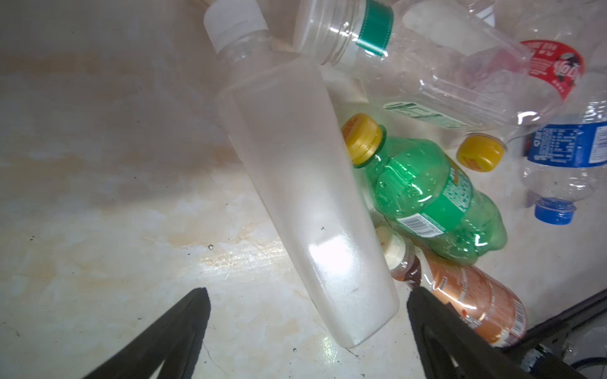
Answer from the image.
Move the jaws to point at the green bottle located at (424, 194): how far each way?
a: right by 78 mm / up by 18 mm
b: left by 78 mm / up by 18 mm
Answer:
a
In this picture, the brown bottle located at (490, 308) is left of the gripper or right?
a: left
b: right
Answer:
b
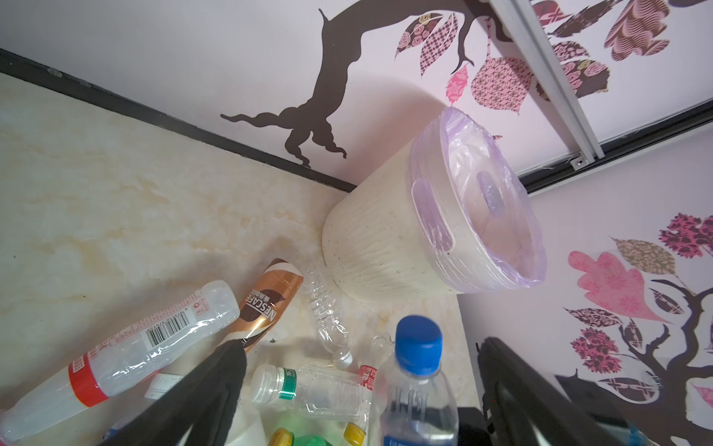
Move the jaws to point at the bottle located at (414, 409): how far each way?
a: right by 34 mm / down by 81 mm
b: left by 34 mm / down by 81 mm
c: right by 34 mm / up by 81 mm
d: left by 34 mm / up by 81 mm
Answer:
a
